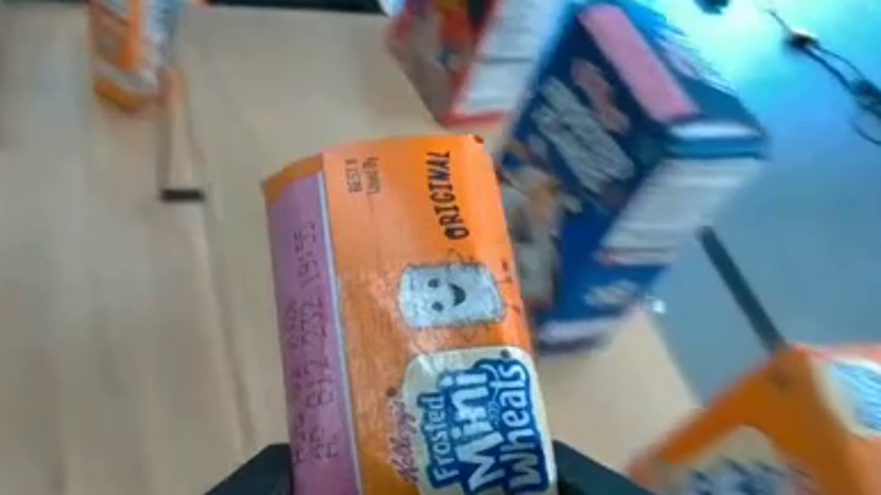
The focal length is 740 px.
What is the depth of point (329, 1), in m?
0.68
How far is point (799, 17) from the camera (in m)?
2.83
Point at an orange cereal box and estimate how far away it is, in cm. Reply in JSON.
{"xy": [827, 459], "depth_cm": 17.6}
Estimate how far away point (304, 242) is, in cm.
10.7
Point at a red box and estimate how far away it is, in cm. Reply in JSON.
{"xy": [471, 28], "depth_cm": 35.0}
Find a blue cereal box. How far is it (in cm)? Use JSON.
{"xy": [635, 149], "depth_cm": 23.0}
